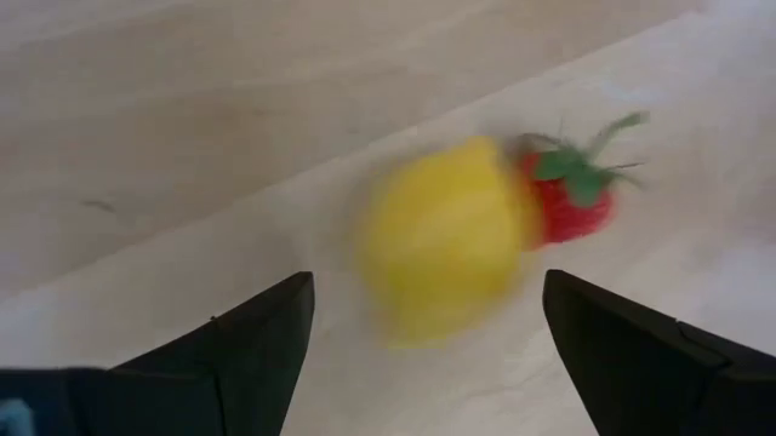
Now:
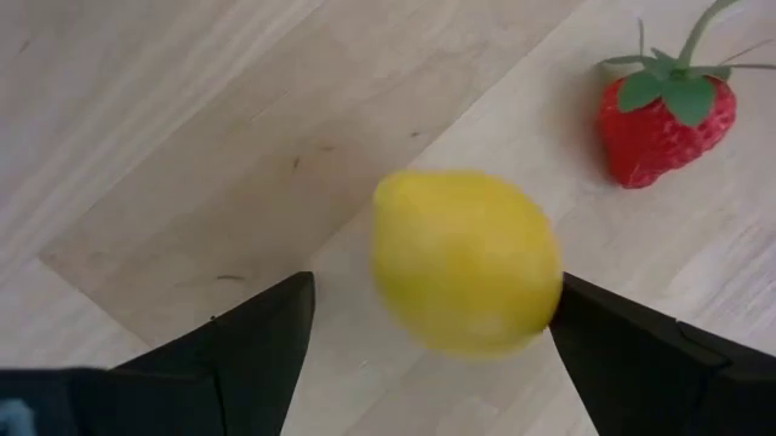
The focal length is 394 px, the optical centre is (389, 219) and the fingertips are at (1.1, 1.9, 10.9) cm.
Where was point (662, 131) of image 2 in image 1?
[557, 206]
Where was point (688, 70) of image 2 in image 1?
[586, 166]
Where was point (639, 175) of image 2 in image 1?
[533, 238]
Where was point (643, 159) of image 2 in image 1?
[538, 225]
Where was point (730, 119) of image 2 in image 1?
[607, 213]
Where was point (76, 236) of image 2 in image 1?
out of view
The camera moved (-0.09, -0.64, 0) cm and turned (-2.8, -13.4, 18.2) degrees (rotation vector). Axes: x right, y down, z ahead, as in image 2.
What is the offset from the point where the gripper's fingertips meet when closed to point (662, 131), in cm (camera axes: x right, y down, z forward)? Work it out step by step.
In image 1: (557, 206)
Lens distortion: small
With the camera's turn undone = (557, 206) rotated by (2.8, 13.4, -18.2) degrees = (662, 108)
Shift in y = 108 − 131 = -23 px
Pixels from centre = 108 − 219 = -111 px
Depth = (focal length × move down − pixels from centre × move ahead) ÷ shift = (394 × (-0.64) − (-111) × 0) ÷ (-23) = (-252.16 − 0) ÷ (-23) = -252.16 ÷ (-23) = 11.0 cm
Right of the camera = (x − centre x) × depth ÷ focal length = (662 − 389) × 11.0 ÷ 394 = 7.6 cm
Down from the camera = (y − centre y) × depth ÷ focal length = (131 − 219) × 11.0 ÷ 394 = -2.5 cm
Offset = (right, down, depth) − fingertips = (7.6, -2.5, 11.0) − (1.1, 1.9, 10.9) = (6.5, -4.4, 0.1) cm
Between the fingers? no
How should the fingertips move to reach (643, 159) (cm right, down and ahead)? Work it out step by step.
In image 1: (538, 225)
Lens distortion: small
With the camera's turn undone = (538, 225) rotated by (2.8, 13.4, -18.2) degrees = (645, 137)
Shift in y = 137 − 159 = -22 px
Pixels from centre = 137 − 219 = -82 px
Depth = (focal length × move down − pixels from centre × move ahead) ÷ shift = (394 × (-0.64) − (-82) × 0) ÷ (-22) = (-252.16 − 0) ÷ (-22) = -252.16 ÷ (-22) = 11.5 cm
Right of the camera = (x − centre x) × depth ÷ focal length = (643 − 389) × 11.5 ÷ 394 = 7.4 cm
Down from the camera = (y − centre y) × depth ÷ focal length = (159 − 219) × 11.5 ÷ 394 = -1.8 cm
Offset = (right, down, depth) − fingertips = (7.4, -1.8, 11.5) − (1.1, 1.9, 10.9) = (6.3, -3.7, 0.6) cm
Between the fingers? no
